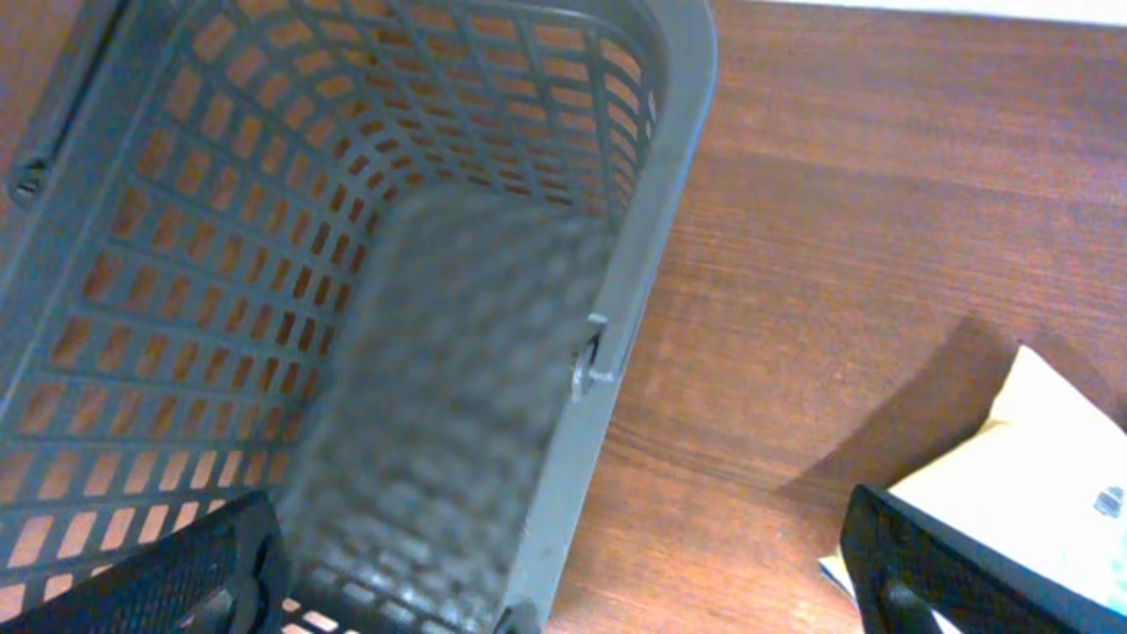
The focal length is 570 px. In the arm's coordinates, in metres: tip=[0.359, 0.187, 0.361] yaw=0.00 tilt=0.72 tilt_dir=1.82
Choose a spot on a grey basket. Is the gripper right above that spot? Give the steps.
Grey basket: pixel (346, 187)
Where the gripper would land: (662, 471)
Error right in the picture: about -0.242 m
Error up in the picture: about 0.221 m
Picture right, in the arm's axes = (cos(yaw), sin(yaw)) = (cos(0.00), sin(0.00)) = (1.000, 0.000)
Picture up, in the arm's axes = (-sin(yaw), cos(yaw)) = (0.000, 1.000)
Move = error right * picture right + error up * picture up = -0.242 * (1.000, 0.000) + 0.221 * (0.000, 1.000) = (-0.242, 0.221) m
Target = tip + move = (0.359, 0.187) + (-0.242, 0.221) = (0.117, 0.408) m
Distance to move = sqrt((-0.242)^2 + 0.221^2) = 0.328 m
Lined up (within 0.02 m)? 0.328 >= 0.02, so no
